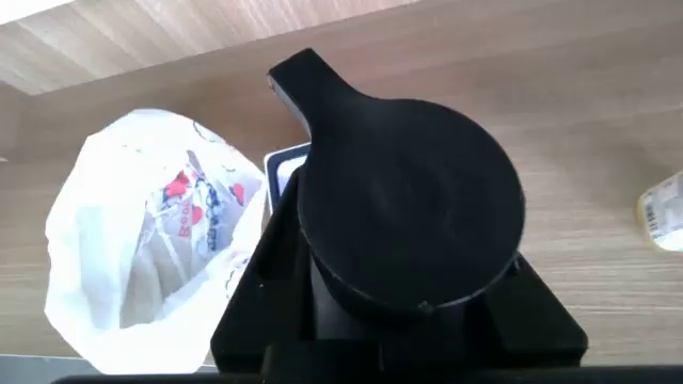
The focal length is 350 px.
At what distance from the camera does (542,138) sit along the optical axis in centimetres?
34.3

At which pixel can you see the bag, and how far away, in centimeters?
(159,245), 44.1 centimeters

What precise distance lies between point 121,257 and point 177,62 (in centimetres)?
34.5

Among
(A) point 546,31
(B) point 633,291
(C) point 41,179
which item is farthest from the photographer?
(C) point 41,179

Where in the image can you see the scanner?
(282, 176)

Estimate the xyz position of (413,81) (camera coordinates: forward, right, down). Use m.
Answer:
(0.419, 0.091, -0.132)

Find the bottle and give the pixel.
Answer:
(664,208)

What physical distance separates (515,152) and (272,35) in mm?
402

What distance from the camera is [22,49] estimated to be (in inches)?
23.84

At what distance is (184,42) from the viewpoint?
0.574 metres

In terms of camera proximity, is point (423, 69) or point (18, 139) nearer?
point (423, 69)

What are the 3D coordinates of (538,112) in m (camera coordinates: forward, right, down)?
(0.355, 0.207, -0.081)

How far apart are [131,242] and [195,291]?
19.4 centimetres

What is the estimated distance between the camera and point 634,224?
11.47 inches

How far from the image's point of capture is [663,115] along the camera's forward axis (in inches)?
12.55

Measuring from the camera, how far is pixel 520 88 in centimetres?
37.2

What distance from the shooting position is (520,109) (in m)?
0.362

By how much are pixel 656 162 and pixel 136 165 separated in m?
0.579

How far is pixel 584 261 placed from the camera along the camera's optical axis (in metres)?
0.291

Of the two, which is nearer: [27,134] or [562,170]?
[562,170]
